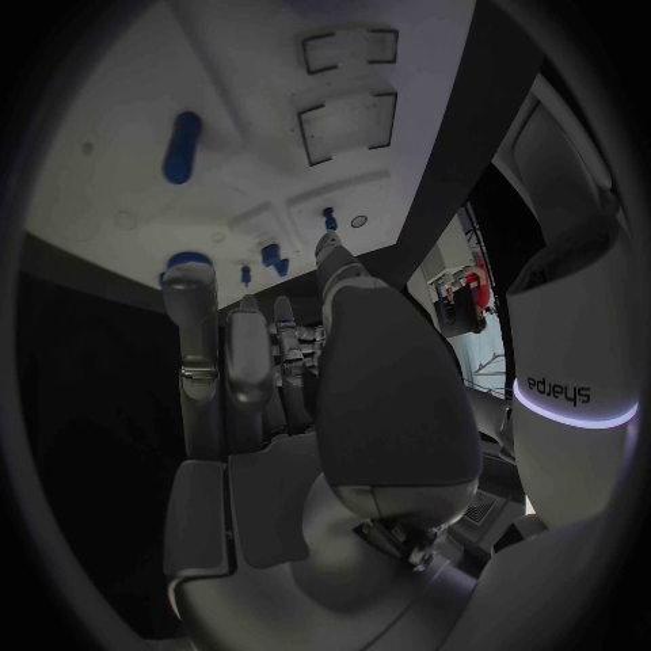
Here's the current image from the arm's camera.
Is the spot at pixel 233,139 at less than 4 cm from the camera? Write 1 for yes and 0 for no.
0
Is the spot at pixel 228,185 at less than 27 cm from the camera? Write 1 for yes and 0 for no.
1
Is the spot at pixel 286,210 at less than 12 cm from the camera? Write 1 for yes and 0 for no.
0
